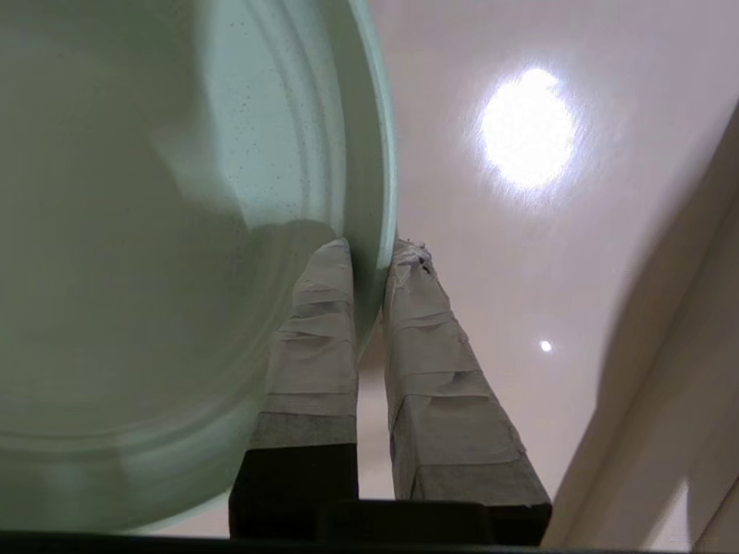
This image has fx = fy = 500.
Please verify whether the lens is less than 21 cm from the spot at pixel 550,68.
yes
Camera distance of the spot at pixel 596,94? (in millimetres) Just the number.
117
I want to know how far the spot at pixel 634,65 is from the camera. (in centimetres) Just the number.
11.6
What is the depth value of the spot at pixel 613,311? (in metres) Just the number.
0.140
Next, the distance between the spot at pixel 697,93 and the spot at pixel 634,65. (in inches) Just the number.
0.7
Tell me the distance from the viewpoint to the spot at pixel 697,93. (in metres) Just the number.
0.119
